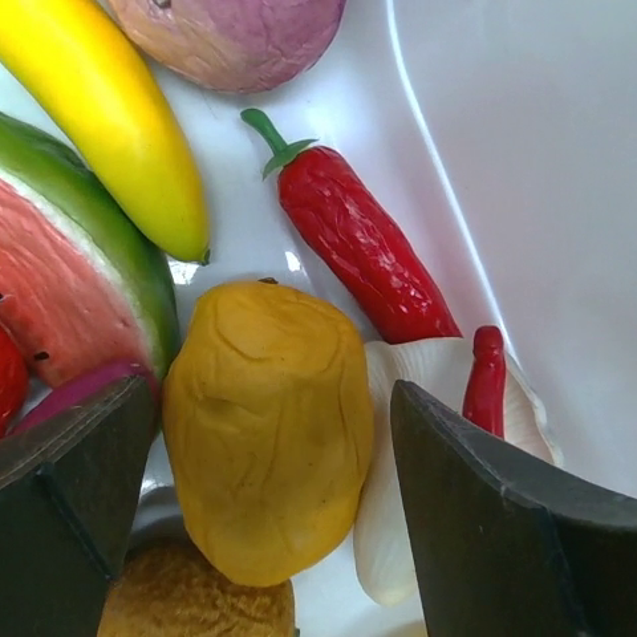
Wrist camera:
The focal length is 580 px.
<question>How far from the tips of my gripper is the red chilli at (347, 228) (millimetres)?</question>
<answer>56 millimetres, roughly.</answer>
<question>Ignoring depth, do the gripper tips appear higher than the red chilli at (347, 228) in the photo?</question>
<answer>No.</answer>
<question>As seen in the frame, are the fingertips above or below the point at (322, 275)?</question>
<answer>The fingertips appear below the point at (322, 275) in the frame.</answer>
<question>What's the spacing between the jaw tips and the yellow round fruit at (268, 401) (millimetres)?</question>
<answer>Something like 3 millimetres.</answer>
